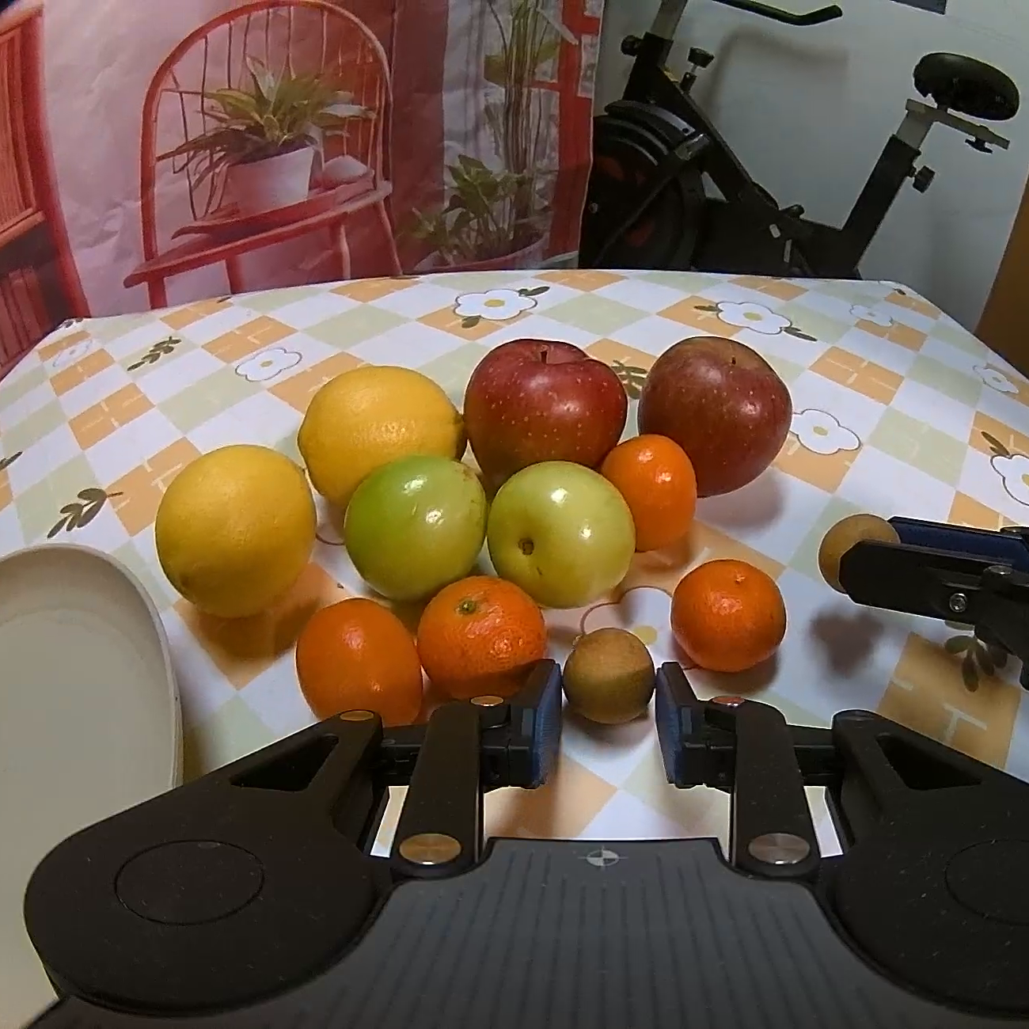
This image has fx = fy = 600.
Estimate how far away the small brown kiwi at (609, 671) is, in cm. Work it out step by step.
True size ~ 2.6 cm
Opposite edges: (609, 628), (609, 725)
Size in pixels = 725 - 628 = 97 px
Depth = focal length * true size / size in pixels = 600 * 2.6 / 97 = 16.1 cm
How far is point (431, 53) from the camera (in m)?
0.699
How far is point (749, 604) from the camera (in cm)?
17.2
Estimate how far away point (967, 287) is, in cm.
109.5
